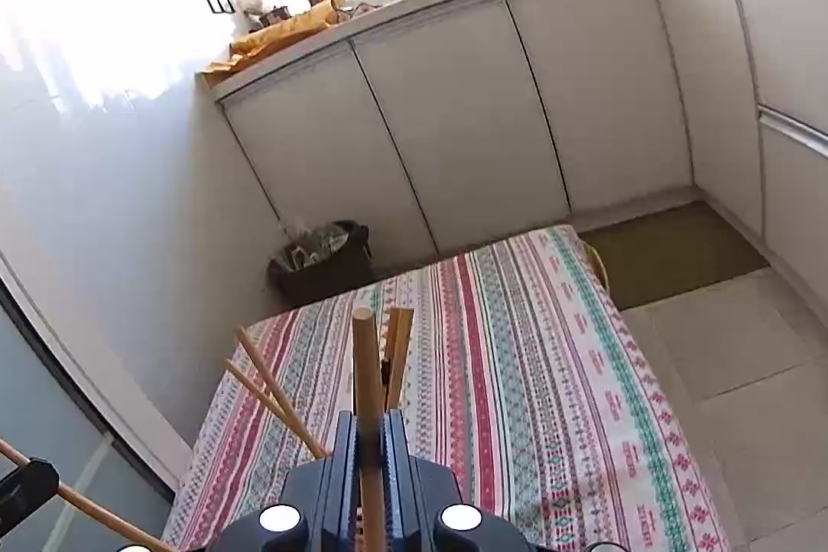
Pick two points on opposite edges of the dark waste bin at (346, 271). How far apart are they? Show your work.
Real size ≈ 26.5 cm
Opposite edges: (270, 280), (368, 247)
Size in the image = √((368 − 270)² + (280 − 247)²) = 103 px
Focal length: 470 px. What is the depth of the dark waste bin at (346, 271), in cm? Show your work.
Depth = focal length × real size ÷ size in the image = 470 × 26.5 ÷ 103 = 120.9 cm
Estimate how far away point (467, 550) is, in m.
0.072
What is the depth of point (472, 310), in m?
0.657
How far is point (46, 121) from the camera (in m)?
0.610
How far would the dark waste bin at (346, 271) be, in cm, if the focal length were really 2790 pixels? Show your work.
Depth = focal length × real size ÷ size in the image = 2790 × 26.5 ÷ 103 = 717.8 cm
